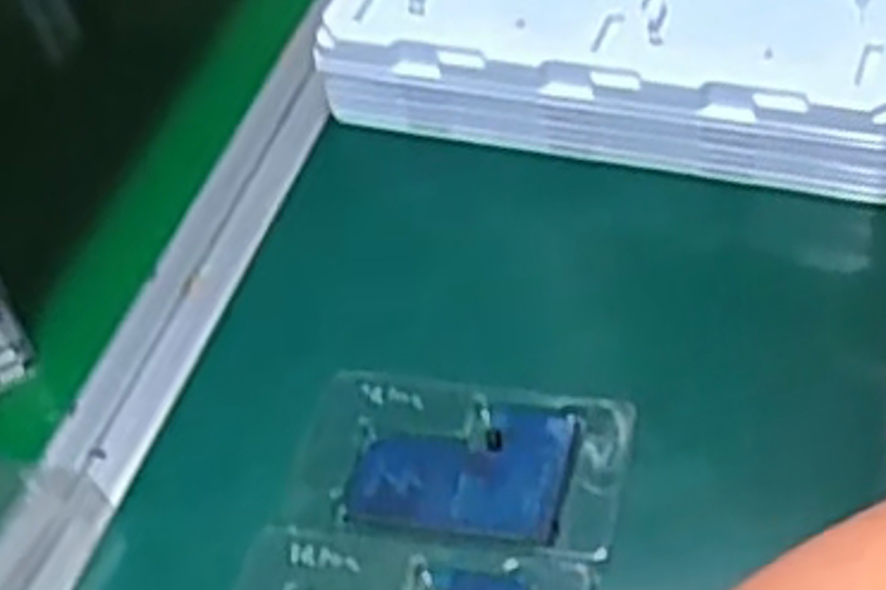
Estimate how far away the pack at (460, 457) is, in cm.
53.8
